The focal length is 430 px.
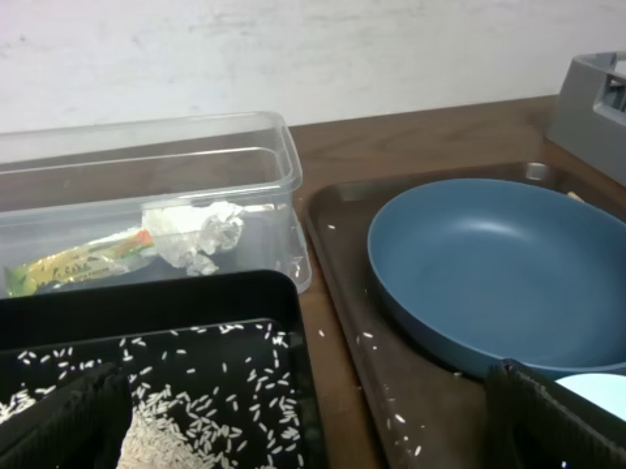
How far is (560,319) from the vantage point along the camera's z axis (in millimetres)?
305

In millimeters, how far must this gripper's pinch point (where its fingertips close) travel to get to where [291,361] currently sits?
195

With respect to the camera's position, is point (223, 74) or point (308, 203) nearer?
point (308, 203)

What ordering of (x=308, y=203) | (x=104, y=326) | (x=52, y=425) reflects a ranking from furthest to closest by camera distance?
(x=308, y=203) → (x=104, y=326) → (x=52, y=425)

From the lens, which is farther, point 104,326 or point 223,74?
point 223,74

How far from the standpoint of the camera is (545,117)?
62.5 centimetres

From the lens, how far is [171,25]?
1.642 ft

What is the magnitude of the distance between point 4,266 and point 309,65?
43.1 cm

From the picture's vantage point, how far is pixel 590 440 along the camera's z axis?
0.063 meters

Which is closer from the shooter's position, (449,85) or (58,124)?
(58,124)

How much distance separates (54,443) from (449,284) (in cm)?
30.8

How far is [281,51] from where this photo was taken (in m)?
0.549

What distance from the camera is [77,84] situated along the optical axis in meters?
0.508

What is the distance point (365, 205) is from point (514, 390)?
0.357 m

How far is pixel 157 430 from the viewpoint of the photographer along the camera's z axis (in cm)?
24.4

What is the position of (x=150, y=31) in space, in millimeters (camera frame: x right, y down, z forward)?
(-194, -241, 498)

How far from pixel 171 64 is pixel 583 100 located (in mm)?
501

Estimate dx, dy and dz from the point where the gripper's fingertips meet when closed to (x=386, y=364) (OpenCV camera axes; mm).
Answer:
(51, 52, 187)

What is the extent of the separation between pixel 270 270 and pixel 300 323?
0.046 metres

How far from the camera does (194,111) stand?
56.2 cm

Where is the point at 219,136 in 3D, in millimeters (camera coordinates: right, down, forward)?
(-84, -88, 380)

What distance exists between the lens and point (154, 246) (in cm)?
28.9

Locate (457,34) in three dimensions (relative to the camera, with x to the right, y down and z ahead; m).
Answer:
(0.202, -0.282, 0.597)

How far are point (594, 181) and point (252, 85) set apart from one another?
0.427 m

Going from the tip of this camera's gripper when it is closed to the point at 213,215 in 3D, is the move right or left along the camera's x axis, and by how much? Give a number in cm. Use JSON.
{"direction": "left", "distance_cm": 6.4}

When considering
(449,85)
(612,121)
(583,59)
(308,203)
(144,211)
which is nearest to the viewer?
(144,211)

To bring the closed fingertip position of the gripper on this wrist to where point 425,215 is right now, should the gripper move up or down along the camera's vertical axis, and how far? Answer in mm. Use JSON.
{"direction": "up", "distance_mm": 50}
